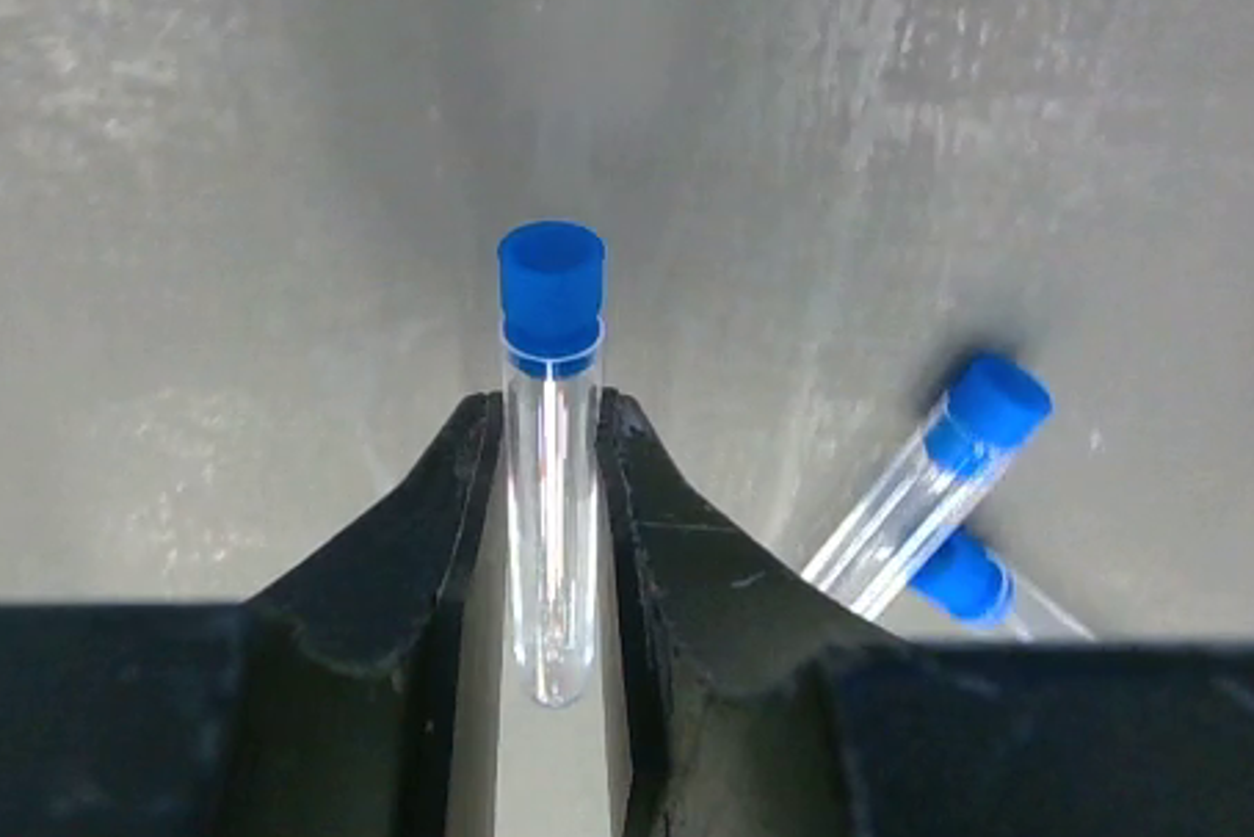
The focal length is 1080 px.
[request] Planning a pinch grasp on the blue cap at (551, 261): how wide is it?
[reply] 1.2 cm
